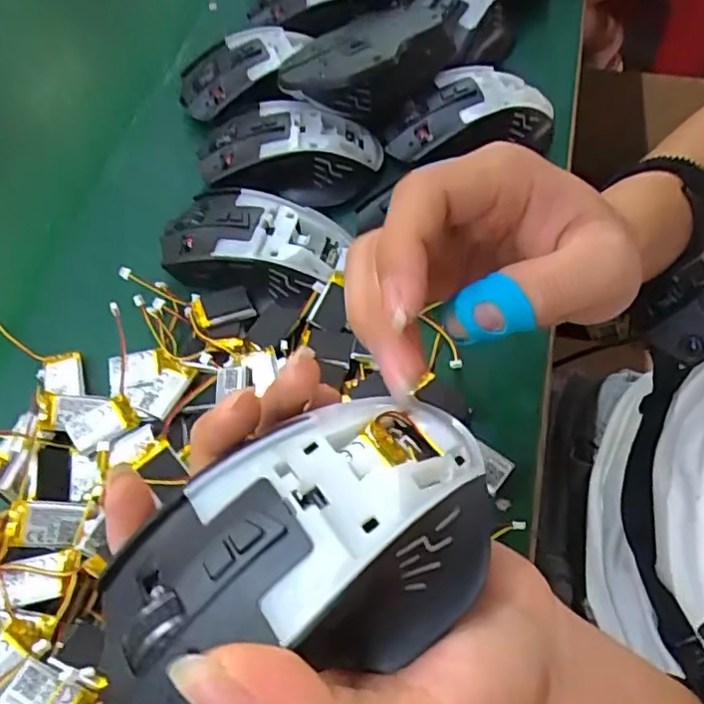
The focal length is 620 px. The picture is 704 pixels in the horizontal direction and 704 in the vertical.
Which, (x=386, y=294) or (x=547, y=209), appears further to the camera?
(x=547, y=209)

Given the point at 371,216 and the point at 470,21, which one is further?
the point at 470,21

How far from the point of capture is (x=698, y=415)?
378 millimetres

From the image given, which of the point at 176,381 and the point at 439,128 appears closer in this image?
the point at 176,381

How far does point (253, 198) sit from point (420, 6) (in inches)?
7.53

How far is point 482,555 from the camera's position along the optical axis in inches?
6.75

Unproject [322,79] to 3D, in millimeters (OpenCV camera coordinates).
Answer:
(-18, -163, 372)

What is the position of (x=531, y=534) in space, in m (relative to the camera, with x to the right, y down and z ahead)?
(0.083, 0.084, 0.287)

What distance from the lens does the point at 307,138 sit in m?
0.388

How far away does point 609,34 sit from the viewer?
122.6 cm

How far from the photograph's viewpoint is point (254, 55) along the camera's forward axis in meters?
0.421

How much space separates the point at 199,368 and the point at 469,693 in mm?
226

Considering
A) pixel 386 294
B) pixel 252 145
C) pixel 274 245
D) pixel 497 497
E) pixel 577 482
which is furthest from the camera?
pixel 577 482

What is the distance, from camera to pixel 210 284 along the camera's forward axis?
363mm

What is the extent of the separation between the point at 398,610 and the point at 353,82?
30.9 cm

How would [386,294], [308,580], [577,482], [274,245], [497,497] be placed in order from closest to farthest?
[308,580], [386,294], [497,497], [274,245], [577,482]

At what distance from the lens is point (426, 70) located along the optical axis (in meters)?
0.401

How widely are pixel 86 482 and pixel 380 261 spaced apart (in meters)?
0.211

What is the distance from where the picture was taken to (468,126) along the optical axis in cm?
38.5

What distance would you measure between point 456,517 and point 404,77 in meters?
0.300

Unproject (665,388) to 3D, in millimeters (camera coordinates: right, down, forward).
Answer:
(218, 26, 432)

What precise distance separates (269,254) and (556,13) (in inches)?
13.35

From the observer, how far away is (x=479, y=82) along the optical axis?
0.399 metres
